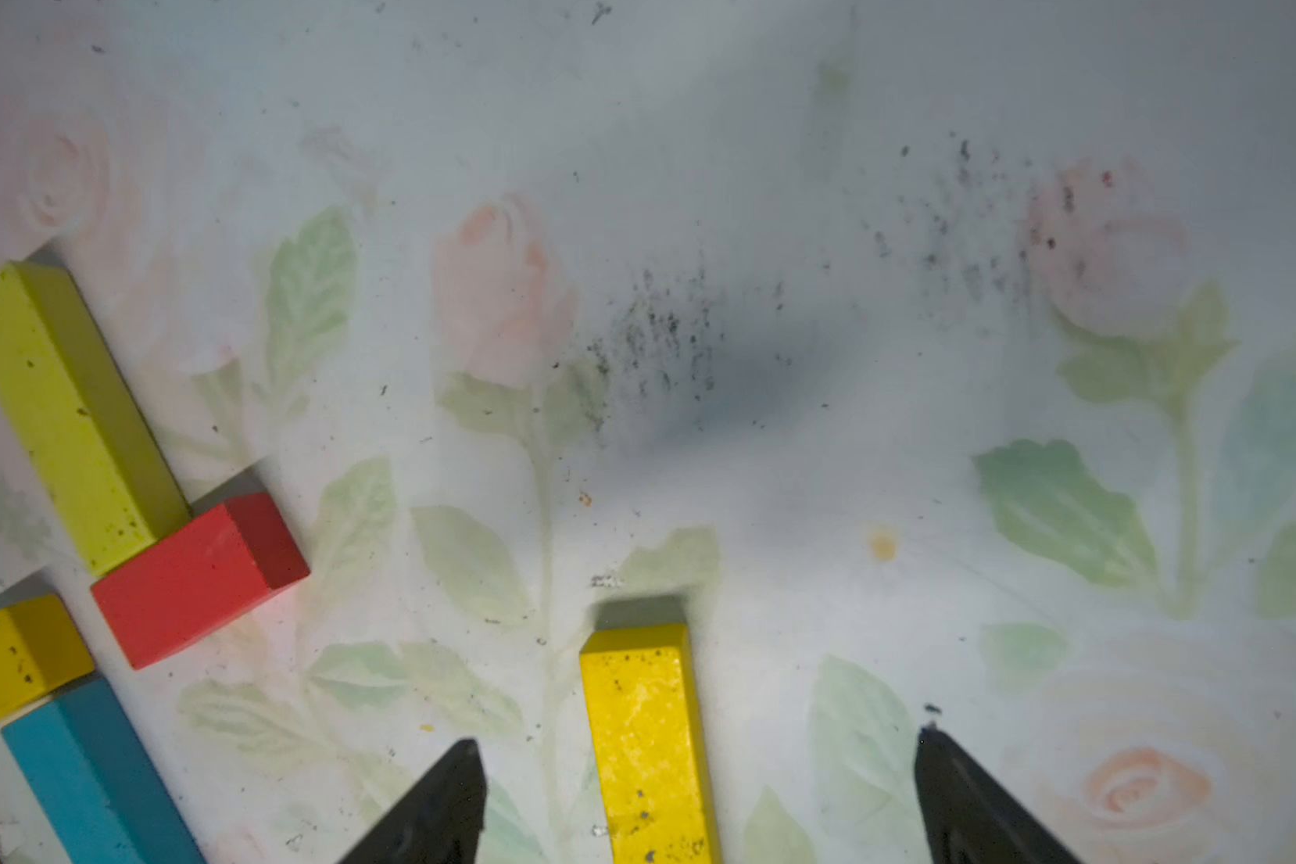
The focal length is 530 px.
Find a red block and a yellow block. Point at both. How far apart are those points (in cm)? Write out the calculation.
Red block: at (202, 577), depth ≈ 16.2 cm
Yellow block: at (635, 665), depth ≈ 14.6 cm
Offset in the image plane ≈ 13.6 cm
Depth offset = 16.2 - 14.6 = 1.6 cm
Distance = sqrt(offset in the image plane^2 + depth offset^2) = sqrt(13.6^2 + 1.6^2) = 13.7 cm
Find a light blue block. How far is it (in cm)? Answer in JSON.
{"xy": [77, 749], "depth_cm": 17.8}
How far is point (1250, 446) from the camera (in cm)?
13.2
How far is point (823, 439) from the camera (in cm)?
14.6
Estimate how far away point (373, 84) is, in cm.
15.1
